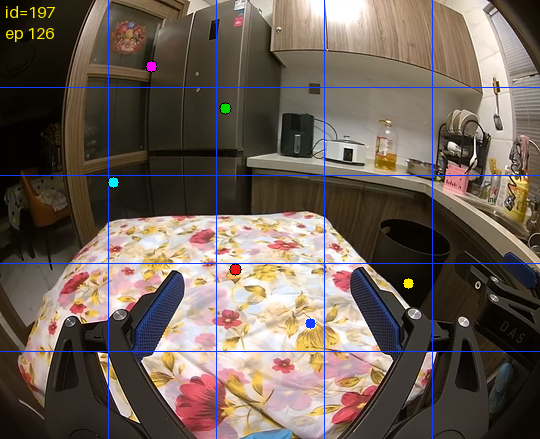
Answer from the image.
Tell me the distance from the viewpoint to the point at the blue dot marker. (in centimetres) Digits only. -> 29.5
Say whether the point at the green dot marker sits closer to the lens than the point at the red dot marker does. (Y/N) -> N
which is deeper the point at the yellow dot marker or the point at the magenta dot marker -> point at the magenta dot marker
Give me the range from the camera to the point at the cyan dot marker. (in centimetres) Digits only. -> 104.3
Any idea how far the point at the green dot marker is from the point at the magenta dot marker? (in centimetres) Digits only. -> 76.7
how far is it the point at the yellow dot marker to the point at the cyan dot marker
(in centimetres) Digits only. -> 152.8
